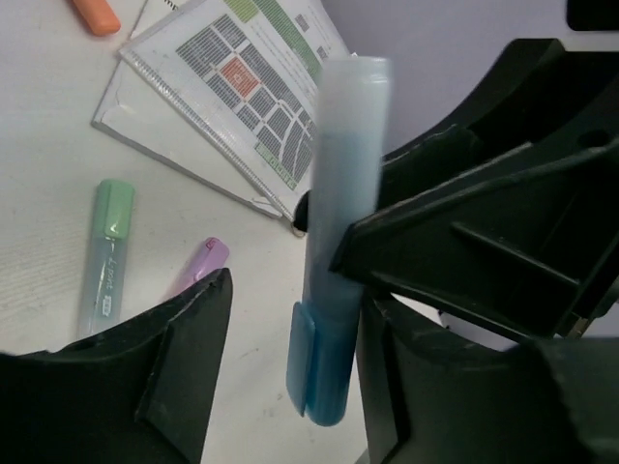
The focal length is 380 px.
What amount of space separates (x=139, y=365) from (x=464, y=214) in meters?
0.089

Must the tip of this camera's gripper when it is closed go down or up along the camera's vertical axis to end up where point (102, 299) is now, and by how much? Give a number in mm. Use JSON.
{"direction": "down", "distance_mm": 25}

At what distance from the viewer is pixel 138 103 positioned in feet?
1.015

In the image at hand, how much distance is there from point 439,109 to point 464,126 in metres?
0.485

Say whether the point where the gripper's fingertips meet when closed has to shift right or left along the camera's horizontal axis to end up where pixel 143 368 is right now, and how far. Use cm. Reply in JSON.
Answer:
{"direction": "left", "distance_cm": 2.3}

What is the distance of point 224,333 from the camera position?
0.133 m

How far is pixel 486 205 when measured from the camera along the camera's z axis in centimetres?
10.8

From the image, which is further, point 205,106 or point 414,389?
point 205,106

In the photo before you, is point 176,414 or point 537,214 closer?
point 176,414

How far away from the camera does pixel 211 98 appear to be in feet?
1.162

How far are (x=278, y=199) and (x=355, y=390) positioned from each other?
22.0 centimetres

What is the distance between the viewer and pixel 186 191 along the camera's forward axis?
0.325 m

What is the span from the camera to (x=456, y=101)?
0.555 m

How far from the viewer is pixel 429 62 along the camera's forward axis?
56.5 cm

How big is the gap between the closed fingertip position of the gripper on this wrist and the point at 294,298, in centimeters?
23.5

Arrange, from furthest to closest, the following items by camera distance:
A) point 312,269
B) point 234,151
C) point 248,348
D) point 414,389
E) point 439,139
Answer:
point 234,151 → point 248,348 → point 439,139 → point 312,269 → point 414,389

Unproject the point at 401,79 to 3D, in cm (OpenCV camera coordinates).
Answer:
(15.7, -24.6, 59.5)

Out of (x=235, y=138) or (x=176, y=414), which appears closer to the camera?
(x=176, y=414)

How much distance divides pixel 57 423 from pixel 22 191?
245 mm

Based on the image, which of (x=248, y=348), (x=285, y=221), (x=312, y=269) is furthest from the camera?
(x=285, y=221)

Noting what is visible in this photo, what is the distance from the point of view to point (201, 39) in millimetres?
364

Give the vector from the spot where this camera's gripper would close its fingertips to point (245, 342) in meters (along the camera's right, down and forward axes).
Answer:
(-0.044, 0.075, 0.178)

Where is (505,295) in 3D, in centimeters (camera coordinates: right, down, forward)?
(6.7, 2.0, 12.5)

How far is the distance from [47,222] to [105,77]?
12.9 cm

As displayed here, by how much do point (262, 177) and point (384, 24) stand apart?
390 mm

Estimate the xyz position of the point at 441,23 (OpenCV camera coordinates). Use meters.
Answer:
(0.201, -0.306, 0.543)

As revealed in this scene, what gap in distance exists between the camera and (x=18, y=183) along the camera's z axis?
0.788 feet
